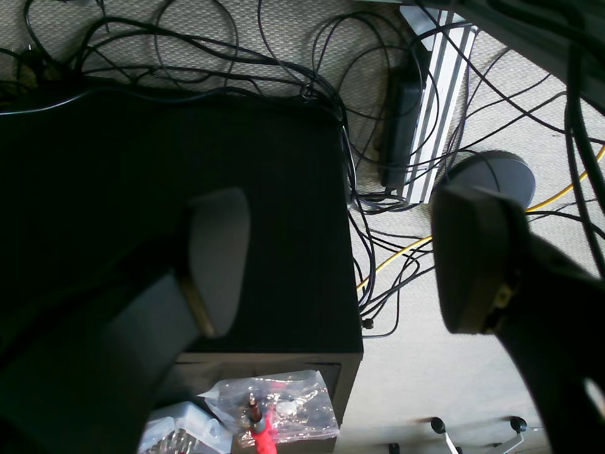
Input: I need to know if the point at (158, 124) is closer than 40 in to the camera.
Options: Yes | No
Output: Yes
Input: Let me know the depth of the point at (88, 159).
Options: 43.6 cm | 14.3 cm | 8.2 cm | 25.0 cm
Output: 43.6 cm
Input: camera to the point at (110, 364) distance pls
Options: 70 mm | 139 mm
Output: 70 mm
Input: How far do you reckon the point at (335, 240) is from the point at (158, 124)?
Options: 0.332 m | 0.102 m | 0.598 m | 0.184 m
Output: 0.332 m
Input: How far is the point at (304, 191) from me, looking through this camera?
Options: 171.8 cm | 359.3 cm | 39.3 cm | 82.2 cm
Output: 39.3 cm
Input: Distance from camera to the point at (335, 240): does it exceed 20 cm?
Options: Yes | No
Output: Yes
